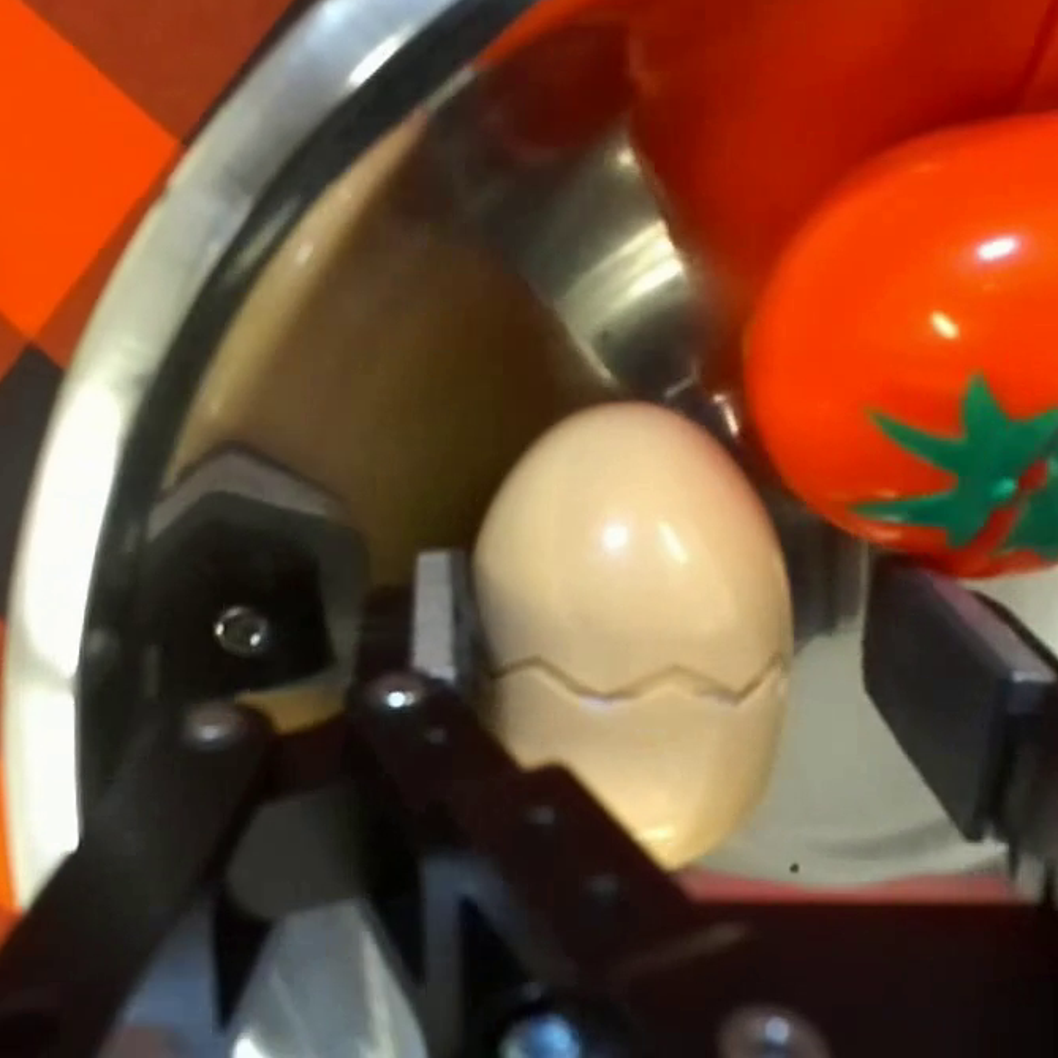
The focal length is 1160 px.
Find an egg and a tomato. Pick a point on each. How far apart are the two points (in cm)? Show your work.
Egg: at (631, 585), depth ≈ 13.7 cm
Tomato: at (1011, 328), depth ≈ 12.2 cm
Offset in the image plane ≈ 4.7 cm
Depth offset = 13.7 - 12.2 = 1.5 cm
Straight-line distance = sqrt(offset in the image plane^2 + depth offset^2) = sqrt(4.7^2 + 1.5^2) = 4.9 cm
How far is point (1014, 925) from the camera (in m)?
0.09
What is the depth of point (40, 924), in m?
0.09
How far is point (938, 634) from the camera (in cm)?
14.8
